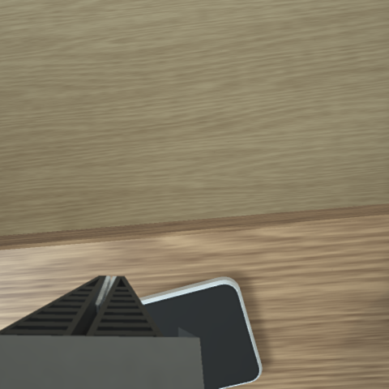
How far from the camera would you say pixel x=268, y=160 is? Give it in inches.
about 37.5 in

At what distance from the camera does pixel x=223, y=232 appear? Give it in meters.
about 0.228 m

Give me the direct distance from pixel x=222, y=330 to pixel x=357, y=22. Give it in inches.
about 35.4 in

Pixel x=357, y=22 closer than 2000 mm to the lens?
yes

